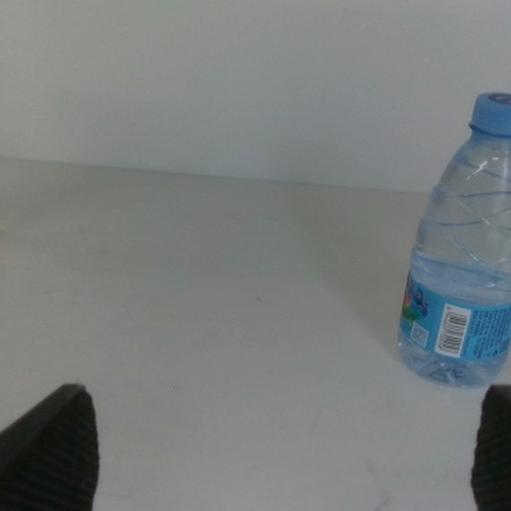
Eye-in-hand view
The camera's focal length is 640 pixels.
The bottle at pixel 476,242: move left or right to align with the gripper? left
gripper close to the blue cap at pixel 504,115: should it move right or left to line up? right
To get to the bottle, does the blue cap at pixel 504,115 need to travel up or down in the frame? down
